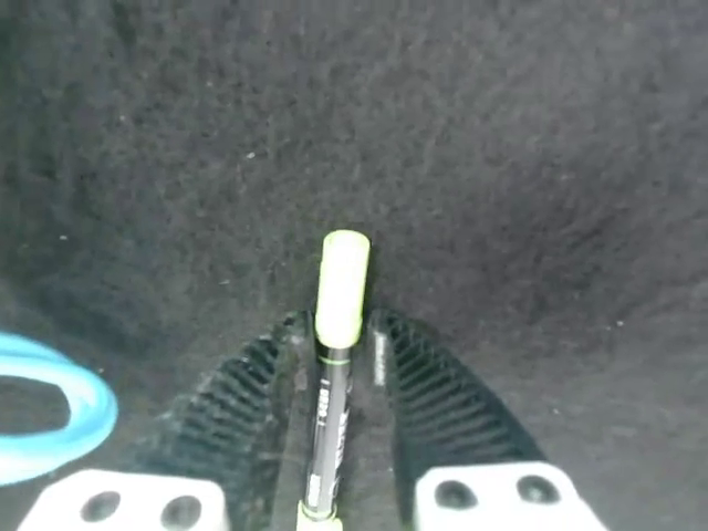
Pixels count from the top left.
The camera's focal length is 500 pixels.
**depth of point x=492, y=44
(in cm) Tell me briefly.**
Point x=492, y=44 lies at roughly 9.2 centimetres from the camera.

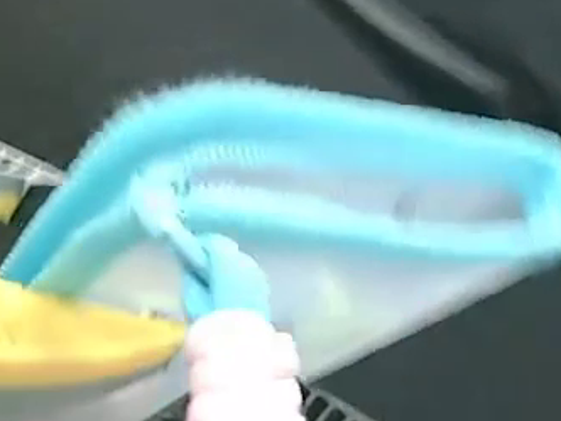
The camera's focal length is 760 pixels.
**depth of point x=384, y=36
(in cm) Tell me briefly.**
Point x=384, y=36 lies at roughly 54.8 centimetres from the camera.

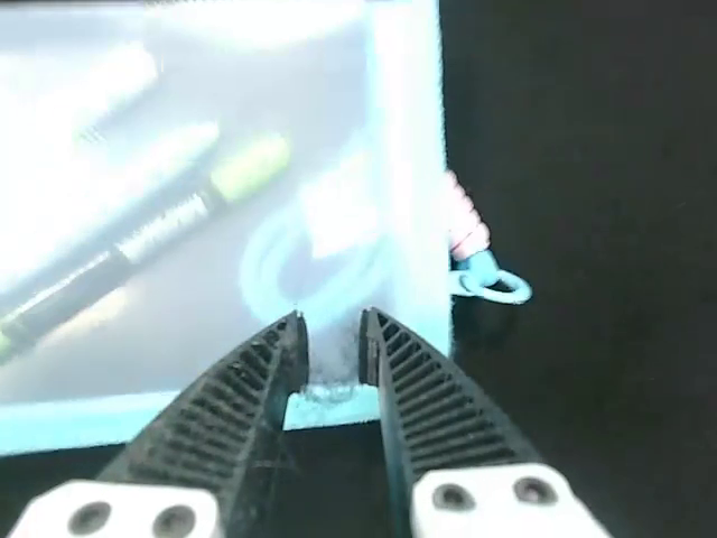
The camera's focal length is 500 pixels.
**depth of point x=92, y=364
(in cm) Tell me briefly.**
Point x=92, y=364 lies at roughly 17.1 centimetres from the camera.

